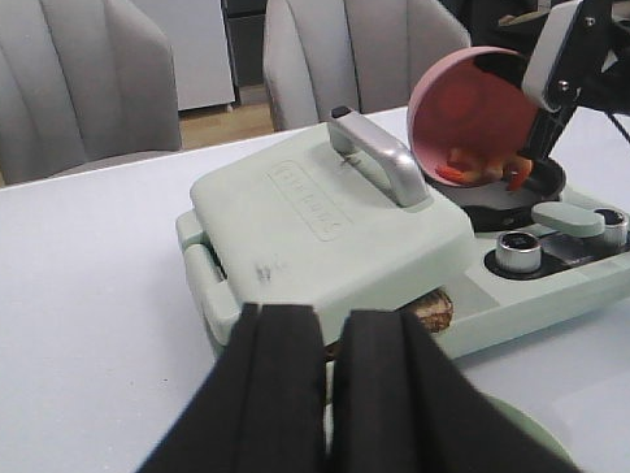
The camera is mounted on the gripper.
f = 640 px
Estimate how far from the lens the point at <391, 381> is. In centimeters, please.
9.6cm
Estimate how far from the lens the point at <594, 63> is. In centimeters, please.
43.0cm
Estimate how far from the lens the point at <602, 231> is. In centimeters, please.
50.2cm
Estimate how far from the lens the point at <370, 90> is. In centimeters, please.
148.8cm
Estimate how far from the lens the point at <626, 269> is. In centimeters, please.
48.3cm
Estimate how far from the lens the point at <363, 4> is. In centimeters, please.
143.9cm
